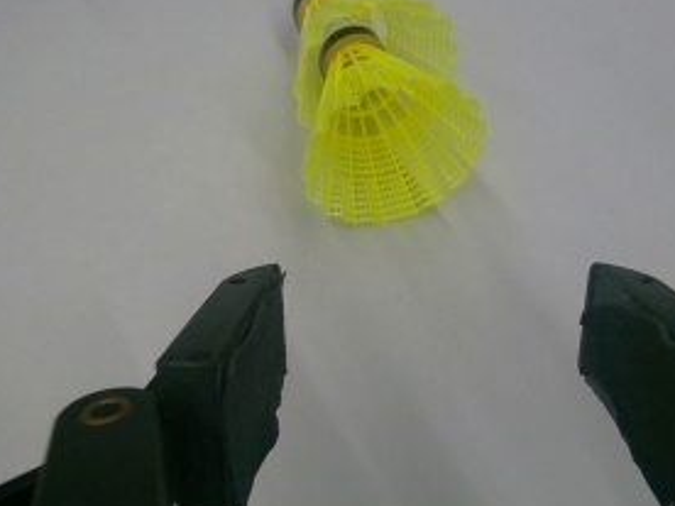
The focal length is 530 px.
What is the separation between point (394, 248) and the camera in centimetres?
20.5

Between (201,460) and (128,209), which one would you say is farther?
(128,209)

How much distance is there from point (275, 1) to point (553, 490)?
0.779 feet

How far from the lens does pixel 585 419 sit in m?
0.181

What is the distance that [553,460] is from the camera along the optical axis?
6.88 inches

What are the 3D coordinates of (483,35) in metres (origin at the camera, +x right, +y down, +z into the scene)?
(0.071, -0.106, 0.255)

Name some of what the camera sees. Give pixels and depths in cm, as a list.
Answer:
- skirts (390, 145): 21.4 cm

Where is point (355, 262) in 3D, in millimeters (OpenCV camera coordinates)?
(7, 4, 201)

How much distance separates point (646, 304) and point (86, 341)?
0.171 m

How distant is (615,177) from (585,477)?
129 mm

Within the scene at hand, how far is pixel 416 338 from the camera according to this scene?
0.625 feet

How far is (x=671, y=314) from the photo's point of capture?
7.5 centimetres

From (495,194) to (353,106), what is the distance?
69mm

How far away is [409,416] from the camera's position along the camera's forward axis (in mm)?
179

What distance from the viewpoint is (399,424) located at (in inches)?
7.00

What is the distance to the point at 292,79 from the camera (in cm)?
23.6

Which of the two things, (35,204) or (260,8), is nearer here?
(35,204)

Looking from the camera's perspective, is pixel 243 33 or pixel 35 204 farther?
pixel 243 33
